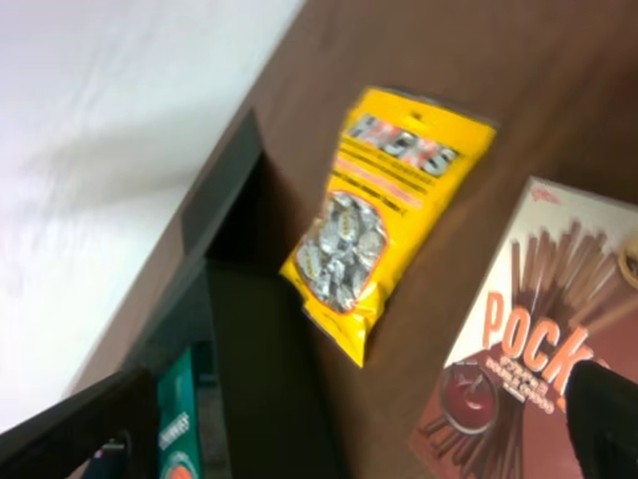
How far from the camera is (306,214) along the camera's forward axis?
378 mm

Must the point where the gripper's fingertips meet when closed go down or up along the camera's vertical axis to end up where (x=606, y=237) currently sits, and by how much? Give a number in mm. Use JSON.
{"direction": "up", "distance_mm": 35}

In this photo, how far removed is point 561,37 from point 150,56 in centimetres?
43.4

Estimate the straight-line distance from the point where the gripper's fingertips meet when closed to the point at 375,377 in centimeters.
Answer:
19.1

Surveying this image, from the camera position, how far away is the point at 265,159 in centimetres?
46.2

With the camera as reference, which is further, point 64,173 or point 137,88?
point 64,173

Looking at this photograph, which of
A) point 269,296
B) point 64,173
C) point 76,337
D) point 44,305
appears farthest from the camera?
point 76,337

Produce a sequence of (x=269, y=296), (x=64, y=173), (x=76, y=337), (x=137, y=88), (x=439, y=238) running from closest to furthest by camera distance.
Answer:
(x=439, y=238) → (x=269, y=296) → (x=137, y=88) → (x=64, y=173) → (x=76, y=337)

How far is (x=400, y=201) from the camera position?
0.855 ft

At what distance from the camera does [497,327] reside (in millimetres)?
192

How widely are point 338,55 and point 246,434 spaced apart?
12.51 inches

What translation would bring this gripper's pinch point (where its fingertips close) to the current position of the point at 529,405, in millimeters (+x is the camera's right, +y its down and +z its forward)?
(80, 35, 78)

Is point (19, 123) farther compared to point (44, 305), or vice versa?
point (44, 305)

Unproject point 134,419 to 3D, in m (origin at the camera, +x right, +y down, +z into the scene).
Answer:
(-0.037, 0.037, 0.091)

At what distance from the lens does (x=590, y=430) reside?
0.260 feet

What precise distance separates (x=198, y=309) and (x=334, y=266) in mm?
139

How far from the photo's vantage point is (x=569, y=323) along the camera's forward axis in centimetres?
16.6

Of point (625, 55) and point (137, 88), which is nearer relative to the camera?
point (625, 55)

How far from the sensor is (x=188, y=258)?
0.57 m

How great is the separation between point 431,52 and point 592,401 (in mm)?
272

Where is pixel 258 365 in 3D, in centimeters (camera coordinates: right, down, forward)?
(-3.9, 8.4, 29.1)

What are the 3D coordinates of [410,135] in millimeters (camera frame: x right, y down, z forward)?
(60, -68, 277)

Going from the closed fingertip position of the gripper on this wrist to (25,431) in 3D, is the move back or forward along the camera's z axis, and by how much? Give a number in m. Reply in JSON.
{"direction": "back", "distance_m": 0.025}

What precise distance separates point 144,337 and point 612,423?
0.39 meters

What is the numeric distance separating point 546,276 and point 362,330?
4.93 inches

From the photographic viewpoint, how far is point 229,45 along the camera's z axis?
502 mm

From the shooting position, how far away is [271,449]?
0.26m
